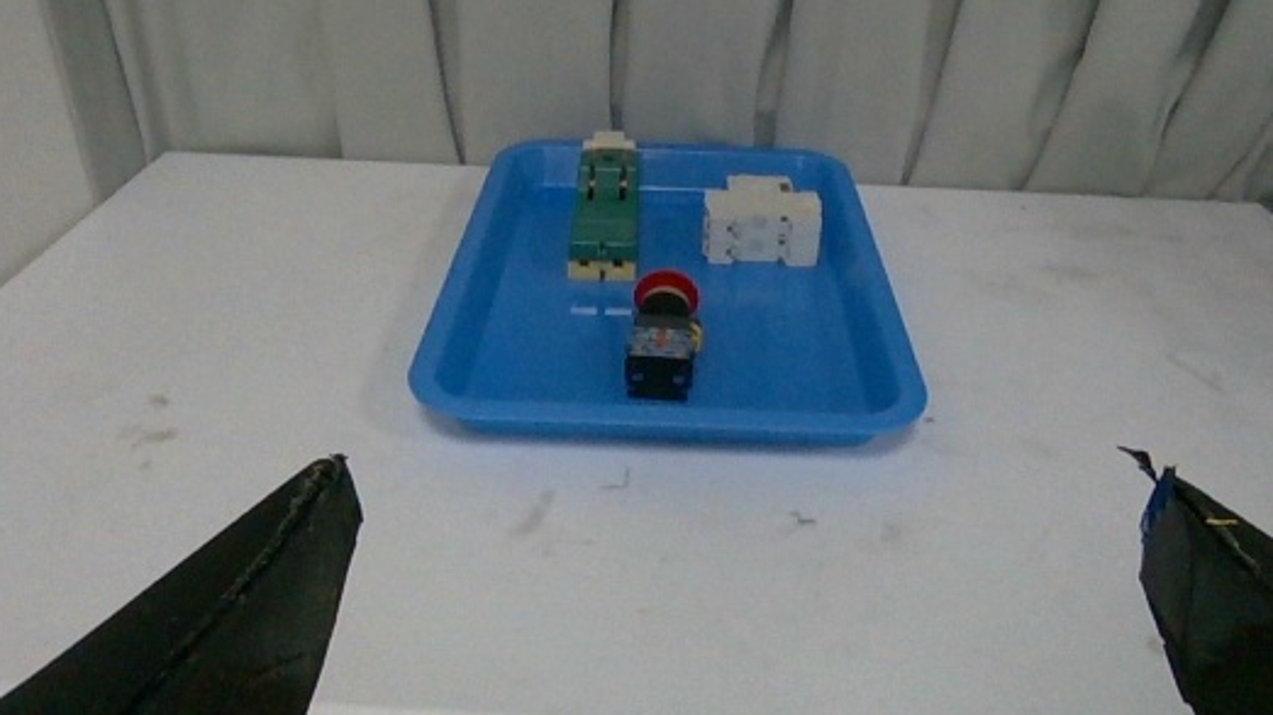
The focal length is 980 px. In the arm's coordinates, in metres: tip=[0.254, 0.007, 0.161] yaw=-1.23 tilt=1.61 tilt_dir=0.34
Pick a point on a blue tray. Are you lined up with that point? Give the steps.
Blue tray: at (508, 372)
Spot straight below the gripper: below the picture
Error right in the picture: about -0.077 m
Error up in the picture: about 0.367 m
Picture right, in the arm's axes = (cos(yaw), sin(yaw)) = (cos(-1.23), sin(-1.23)) = (0.334, -0.942)
Picture up, in the arm's axes = (-sin(yaw), cos(yaw)) = (0.942, 0.334)
Move = error right * picture right + error up * picture up = -0.077 * (0.334, -0.942) + 0.367 * (0.942, 0.334) = (0.320, 0.195) m
New position = tip + move = (0.254, 0.007) + (0.320, 0.195) = (0.574, 0.202) m
Distance to move = sqrt(0.320^2 + 0.195^2) = 0.375 m
Lined up (within 0.02 m)? 0.375 >= 0.02, so no
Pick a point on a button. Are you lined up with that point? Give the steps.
Button: at (664, 335)
Spot straight below the gripper: below the picture
Error right in the picture: about 0.007 m
Error up in the picture: about 0.355 m
Picture right, in the arm's axes = (cos(yaw), sin(yaw)) = (cos(-1.23), sin(-1.23)) = (0.334, -0.942)
Picture up, in the arm's axes = (-sin(yaw), cos(yaw)) = (0.942, 0.334)
Move = error right * picture right + error up * picture up = 0.007 * (0.334, -0.942) + 0.355 * (0.942, 0.334) = (0.337, 0.112) m
New position = tip + move = (0.254, 0.007) + (0.337, 0.112) = (0.591, 0.119) m
Distance to move = sqrt(0.337^2 + 0.112^2) = 0.355 m
Lined up (within 0.02 m)? 0.355 >= 0.02, so no
